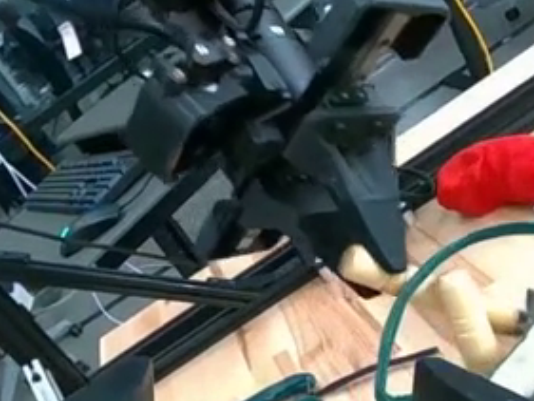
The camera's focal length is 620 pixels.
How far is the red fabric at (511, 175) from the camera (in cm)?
58.2
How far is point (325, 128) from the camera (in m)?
0.28
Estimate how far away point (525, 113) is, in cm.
68.8
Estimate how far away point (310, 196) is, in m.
0.31
